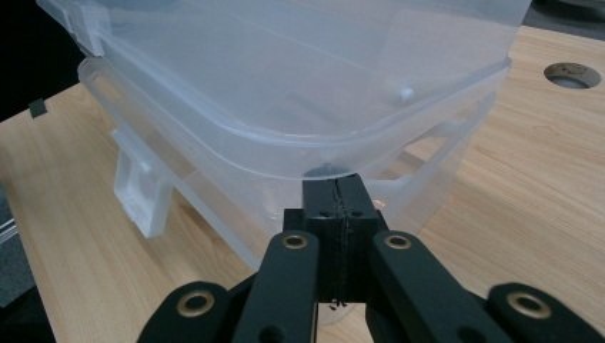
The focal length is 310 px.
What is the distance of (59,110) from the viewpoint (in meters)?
0.439

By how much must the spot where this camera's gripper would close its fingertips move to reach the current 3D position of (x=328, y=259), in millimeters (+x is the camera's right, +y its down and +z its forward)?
(-2, 15, -28)

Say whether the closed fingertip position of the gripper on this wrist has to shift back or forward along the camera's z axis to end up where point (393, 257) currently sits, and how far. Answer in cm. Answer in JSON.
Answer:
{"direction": "back", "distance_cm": 4.4}

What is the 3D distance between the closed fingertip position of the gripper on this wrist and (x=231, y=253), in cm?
16.7

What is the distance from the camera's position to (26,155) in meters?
0.382

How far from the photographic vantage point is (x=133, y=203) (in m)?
0.227

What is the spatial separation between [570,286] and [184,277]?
0.274 metres

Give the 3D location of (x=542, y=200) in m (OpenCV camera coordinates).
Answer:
(0.193, 0.023, 0.245)

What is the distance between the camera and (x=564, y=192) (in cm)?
24.7

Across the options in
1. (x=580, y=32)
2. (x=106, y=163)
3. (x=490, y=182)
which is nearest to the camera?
(x=490, y=182)

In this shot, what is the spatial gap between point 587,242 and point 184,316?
0.280m

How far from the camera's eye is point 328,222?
8.3cm

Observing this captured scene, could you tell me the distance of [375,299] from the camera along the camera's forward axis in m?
0.077

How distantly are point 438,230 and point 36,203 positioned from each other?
0.396m

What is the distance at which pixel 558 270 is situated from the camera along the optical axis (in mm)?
210

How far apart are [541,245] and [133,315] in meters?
0.306

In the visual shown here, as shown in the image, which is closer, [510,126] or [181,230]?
[181,230]

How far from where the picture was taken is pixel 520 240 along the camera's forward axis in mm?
227

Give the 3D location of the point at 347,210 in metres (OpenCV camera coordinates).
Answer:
(0.013, 0.011, 0.086)

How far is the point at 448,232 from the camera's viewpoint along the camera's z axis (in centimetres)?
23.9

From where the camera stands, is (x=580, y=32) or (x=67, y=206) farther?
(x=580, y=32)

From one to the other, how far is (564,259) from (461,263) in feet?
0.225

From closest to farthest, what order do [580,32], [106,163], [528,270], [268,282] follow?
[268,282] < [528,270] < [106,163] < [580,32]

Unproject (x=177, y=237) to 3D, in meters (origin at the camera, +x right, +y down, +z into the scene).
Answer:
(-0.109, 0.058, 0.271)

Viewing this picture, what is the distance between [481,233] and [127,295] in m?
0.280

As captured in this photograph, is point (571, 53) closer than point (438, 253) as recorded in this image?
No

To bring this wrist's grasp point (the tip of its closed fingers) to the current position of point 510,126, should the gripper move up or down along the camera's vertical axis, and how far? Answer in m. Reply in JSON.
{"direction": "up", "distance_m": 0.053}
